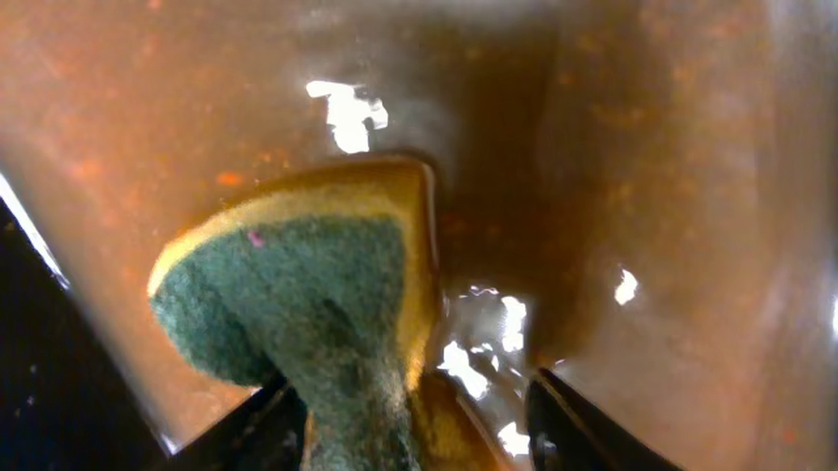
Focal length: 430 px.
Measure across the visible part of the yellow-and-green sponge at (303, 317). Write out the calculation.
Physical size ≈ 5.7 cm
Endpoints: (162, 326), (439, 310)
Size in pixels = √((439 - 162)² + (326 - 310)²) = 277 px
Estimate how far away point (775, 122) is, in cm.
8.0
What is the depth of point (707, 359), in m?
0.100
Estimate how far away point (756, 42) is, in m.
0.076
